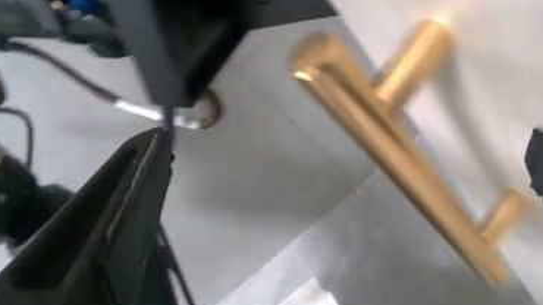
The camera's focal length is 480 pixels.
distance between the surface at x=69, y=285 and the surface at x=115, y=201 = 21 millimetres
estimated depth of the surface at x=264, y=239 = 941 millimetres
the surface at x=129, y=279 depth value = 96 millimetres
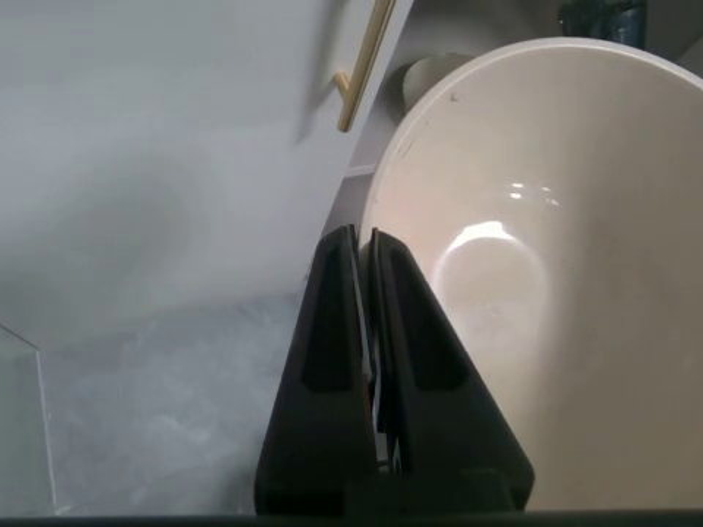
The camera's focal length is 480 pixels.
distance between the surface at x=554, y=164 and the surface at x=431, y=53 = 505 millimetres
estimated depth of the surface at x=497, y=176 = 174 millimetres
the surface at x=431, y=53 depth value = 621 millimetres
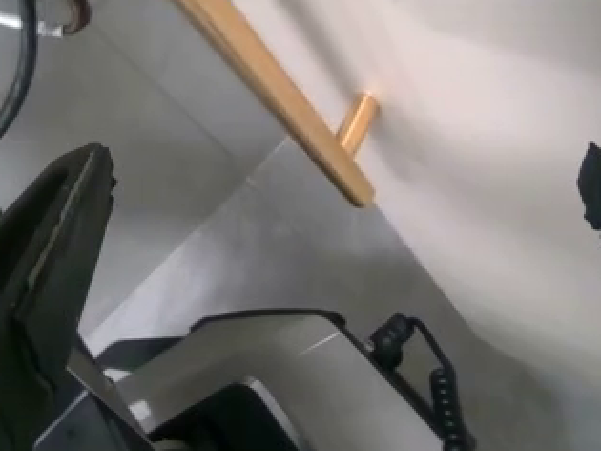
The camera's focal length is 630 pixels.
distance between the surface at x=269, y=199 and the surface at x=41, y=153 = 324 millimetres
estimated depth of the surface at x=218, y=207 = 966 millimetres
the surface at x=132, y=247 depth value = 926 millimetres
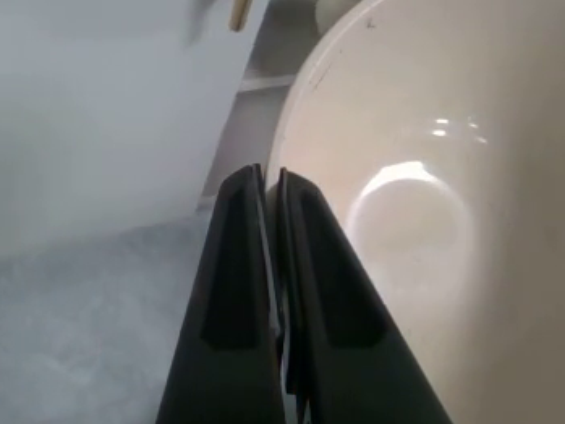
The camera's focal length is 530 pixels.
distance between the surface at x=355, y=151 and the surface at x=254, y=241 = 83 millimetres
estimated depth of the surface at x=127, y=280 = 789 millimetres
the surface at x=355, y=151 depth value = 169 millimetres
